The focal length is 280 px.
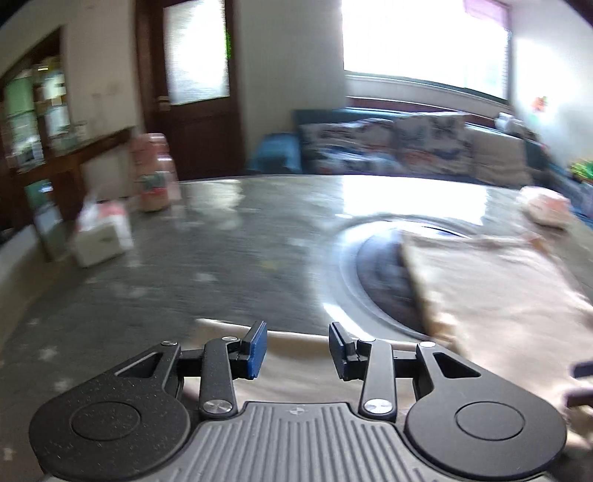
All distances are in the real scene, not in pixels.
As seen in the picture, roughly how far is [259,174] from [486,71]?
9.816 feet

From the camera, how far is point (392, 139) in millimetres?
1685

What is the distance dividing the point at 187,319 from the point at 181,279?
72 millimetres

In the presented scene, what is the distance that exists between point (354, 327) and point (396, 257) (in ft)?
0.448

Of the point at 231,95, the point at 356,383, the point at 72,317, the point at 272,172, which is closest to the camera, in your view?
the point at 356,383

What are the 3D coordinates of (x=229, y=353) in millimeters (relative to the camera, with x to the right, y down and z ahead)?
(-27, 37, 103)

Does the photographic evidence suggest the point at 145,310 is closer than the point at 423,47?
Yes

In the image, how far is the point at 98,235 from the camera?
33.6cm

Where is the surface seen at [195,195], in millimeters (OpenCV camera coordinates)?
(-219, -140, 545)

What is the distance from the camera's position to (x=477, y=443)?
0.129 ft

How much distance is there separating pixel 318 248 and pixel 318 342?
0.521 ft

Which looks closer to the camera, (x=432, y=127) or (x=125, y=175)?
(x=432, y=127)

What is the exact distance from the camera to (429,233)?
15.42 inches

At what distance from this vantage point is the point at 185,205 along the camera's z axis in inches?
19.85

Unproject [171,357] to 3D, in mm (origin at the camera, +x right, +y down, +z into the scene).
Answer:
(-44, 33, 83)

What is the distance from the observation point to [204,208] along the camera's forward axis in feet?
1.592

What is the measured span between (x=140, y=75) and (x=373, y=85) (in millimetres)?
2044

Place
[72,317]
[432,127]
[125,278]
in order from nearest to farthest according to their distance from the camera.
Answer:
[72,317], [125,278], [432,127]

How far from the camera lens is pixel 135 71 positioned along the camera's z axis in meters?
1.508

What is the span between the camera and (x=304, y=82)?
5.498 ft

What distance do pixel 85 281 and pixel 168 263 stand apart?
5.64 inches

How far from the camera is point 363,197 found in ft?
1.651

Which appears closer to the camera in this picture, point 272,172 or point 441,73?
point 272,172
